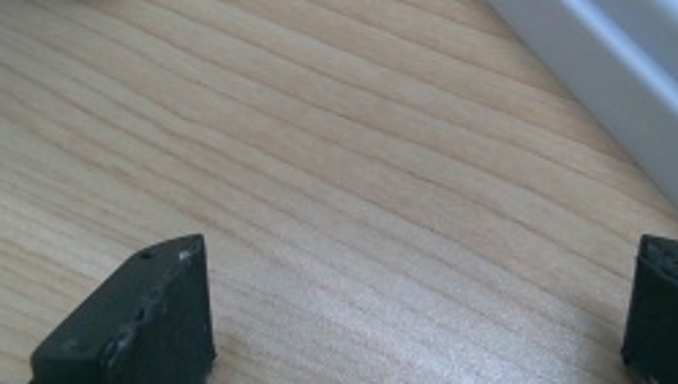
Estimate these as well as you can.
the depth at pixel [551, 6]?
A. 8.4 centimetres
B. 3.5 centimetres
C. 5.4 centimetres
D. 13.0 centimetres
D.
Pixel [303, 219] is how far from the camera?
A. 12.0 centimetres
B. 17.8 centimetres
A.
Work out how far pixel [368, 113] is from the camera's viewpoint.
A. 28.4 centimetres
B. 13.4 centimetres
B.
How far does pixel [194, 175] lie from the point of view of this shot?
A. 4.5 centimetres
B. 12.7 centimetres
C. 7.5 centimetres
B.
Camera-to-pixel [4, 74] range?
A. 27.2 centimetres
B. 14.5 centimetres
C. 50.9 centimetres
B.
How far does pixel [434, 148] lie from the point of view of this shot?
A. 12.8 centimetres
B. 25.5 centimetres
A.
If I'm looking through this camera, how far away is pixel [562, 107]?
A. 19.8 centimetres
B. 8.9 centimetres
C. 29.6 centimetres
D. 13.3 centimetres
D.
